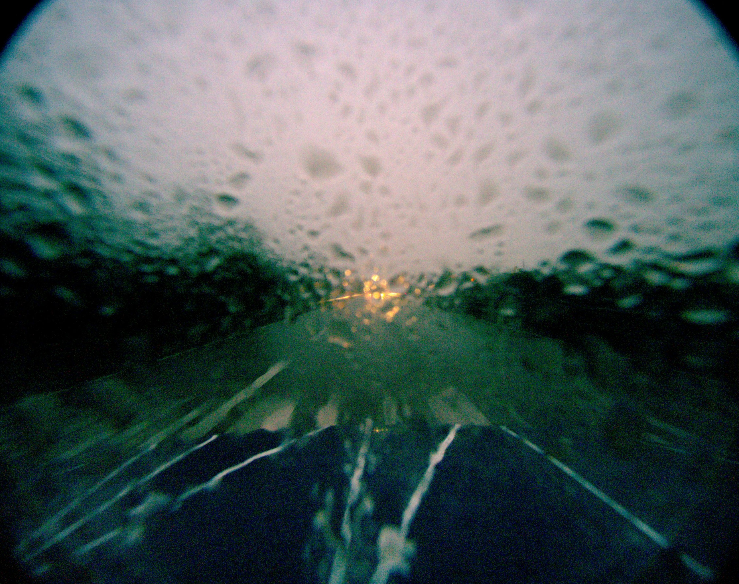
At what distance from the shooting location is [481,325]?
38.6 feet

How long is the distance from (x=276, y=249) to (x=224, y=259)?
4562 millimetres

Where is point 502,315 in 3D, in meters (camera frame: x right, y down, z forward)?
(7.36, 1.13, 14.52)

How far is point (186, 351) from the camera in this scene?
27.1 ft

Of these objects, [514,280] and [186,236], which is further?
[514,280]

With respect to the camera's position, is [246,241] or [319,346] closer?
[319,346]

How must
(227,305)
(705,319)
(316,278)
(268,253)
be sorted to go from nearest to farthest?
(705,319), (227,305), (268,253), (316,278)

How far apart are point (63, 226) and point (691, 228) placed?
57014 mm

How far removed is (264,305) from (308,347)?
16.6m

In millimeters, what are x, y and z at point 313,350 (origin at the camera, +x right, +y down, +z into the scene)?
(-1754, 1677, 7912)

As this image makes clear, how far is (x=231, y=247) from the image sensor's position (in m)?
21.5

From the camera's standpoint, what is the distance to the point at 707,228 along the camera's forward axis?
1.84 metres

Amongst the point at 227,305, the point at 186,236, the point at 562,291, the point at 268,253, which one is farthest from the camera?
the point at 186,236

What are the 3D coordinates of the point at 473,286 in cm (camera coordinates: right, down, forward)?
(2372, -206, 6023)

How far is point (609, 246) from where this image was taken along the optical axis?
7.66 feet

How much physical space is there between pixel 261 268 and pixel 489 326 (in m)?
19.1

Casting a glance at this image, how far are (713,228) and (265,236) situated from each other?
77.9 feet

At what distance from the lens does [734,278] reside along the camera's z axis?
16170mm

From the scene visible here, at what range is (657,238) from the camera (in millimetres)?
2069

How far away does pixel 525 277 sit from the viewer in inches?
1418

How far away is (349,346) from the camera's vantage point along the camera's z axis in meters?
8.28

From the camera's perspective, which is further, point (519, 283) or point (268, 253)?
point (519, 283)

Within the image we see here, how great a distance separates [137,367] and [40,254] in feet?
41.9
